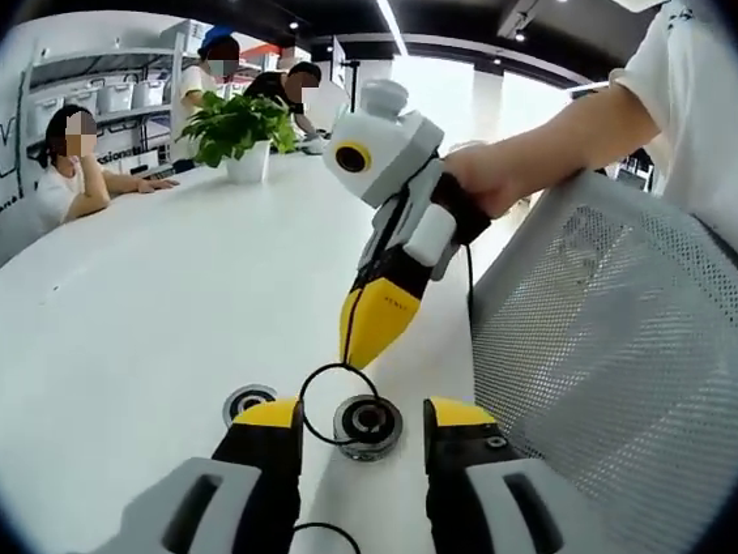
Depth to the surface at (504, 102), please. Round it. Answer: About 429 cm.
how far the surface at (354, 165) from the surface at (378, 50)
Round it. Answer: About 606 cm.
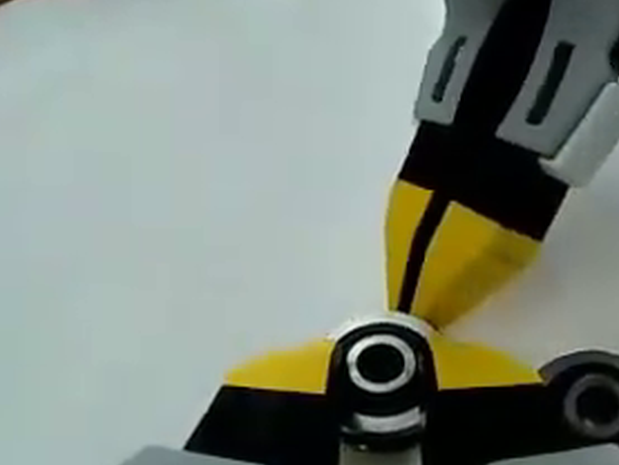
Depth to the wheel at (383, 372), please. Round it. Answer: About 13 cm.
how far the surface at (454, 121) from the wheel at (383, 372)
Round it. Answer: About 8 cm.
